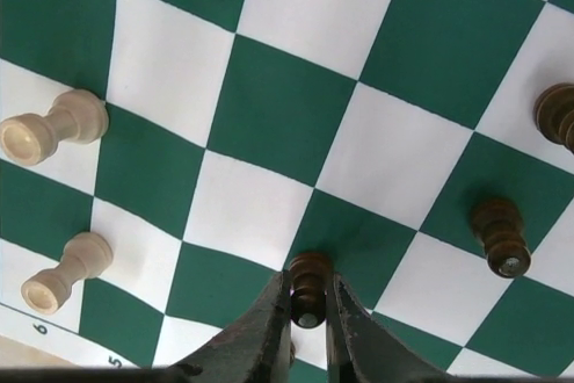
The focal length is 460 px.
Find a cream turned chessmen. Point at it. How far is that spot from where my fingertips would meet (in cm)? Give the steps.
Where the fingertips would meet: pixel (310, 281), depth: about 14.9 cm
Cream turned chessmen: pixel (29, 137), depth: about 12.2 cm
Ahead = object depth - fingertip depth = 12.2 - 14.9 = -2.7 cm
Right of the fingertips: about -7.6 cm
Down from the fingertips: about -4.2 cm
Straight-line distance = sqrt(ahead^2 + right^2 + down^2) = sqrt((-2.7)^2 + (-7.6)^2 + (-4.2)^2) = 9.1 cm
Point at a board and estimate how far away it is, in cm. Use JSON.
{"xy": [326, 94], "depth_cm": 13.4}
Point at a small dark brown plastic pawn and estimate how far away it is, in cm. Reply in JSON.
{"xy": [496, 218], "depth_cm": 13.3}
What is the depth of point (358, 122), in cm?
13.7
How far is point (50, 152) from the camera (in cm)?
12.8
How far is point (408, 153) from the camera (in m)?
0.139
